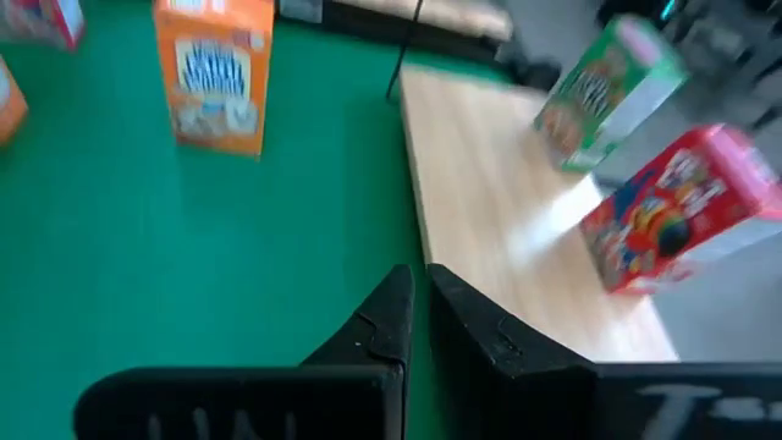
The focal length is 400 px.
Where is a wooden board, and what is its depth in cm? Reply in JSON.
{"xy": [504, 207], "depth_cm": 34.8}
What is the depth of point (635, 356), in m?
0.294
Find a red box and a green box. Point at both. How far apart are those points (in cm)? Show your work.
Red box: pixel (697, 207), depth ≈ 26.2 cm
Green box: pixel (628, 73), depth ≈ 31.9 cm
Offset in the image plane ≈ 10.9 cm
Depth offset = 31.9 - 26.2 = 5.7 cm
Straight-line distance = sqrt(offset in the image plane^2 + depth offset^2) = sqrt(10.9^2 + 5.7^2) = 12.3 cm
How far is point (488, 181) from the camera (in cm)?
36.2
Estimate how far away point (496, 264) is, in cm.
30.7
